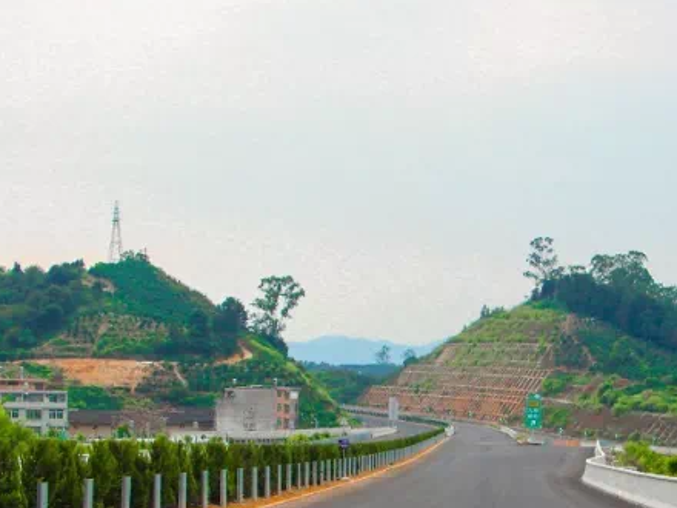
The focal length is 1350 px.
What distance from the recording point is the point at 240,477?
123ft

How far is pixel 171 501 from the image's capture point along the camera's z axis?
30.0 metres

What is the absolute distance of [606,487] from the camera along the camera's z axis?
163ft

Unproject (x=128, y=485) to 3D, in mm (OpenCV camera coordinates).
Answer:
(-3951, 4409, 26029)

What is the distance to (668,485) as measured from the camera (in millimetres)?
34759

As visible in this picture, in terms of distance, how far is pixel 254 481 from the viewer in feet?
130

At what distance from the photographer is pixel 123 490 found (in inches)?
1019

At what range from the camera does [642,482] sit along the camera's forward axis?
132 feet

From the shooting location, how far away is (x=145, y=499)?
92.2 ft

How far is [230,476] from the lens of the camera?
3670 cm

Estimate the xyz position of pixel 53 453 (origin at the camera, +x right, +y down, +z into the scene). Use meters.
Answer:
(-4.64, 3.30, 22.73)
